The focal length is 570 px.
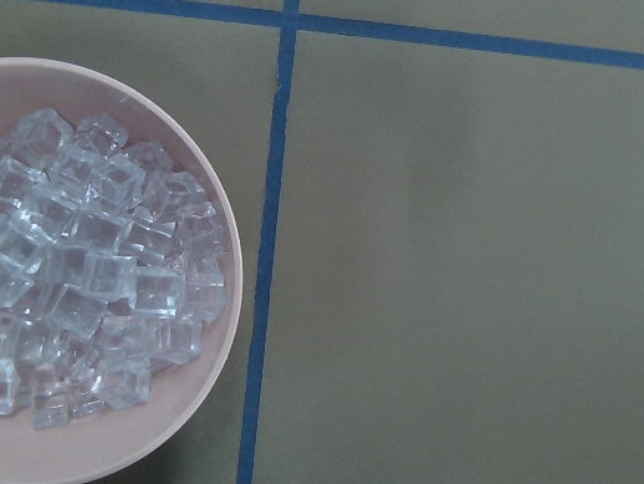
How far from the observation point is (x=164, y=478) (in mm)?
368

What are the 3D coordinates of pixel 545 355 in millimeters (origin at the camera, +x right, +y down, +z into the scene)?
(148, 75, 385)

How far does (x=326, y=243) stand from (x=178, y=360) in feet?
0.388

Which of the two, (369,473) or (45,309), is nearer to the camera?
(45,309)

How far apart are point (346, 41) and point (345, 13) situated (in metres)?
0.018

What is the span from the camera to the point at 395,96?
1.221 feet

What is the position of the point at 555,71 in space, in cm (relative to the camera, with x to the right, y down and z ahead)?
(15.1, -11.0, 37.9)

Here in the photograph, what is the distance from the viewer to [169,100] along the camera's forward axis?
0.362 metres

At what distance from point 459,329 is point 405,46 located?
186 mm

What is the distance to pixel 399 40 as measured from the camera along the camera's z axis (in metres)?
0.371

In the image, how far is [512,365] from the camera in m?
0.384

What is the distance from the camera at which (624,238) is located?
1.268ft

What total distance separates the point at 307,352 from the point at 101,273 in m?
0.140

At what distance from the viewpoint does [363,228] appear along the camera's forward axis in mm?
373

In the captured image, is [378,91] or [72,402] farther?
[378,91]

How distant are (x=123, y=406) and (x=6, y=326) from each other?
0.077 m

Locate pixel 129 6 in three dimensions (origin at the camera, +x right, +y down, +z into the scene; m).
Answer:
(-0.120, -0.147, 0.358)

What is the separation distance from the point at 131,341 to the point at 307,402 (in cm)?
12.4

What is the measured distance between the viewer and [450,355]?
0.380 meters

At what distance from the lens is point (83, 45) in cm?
35.7
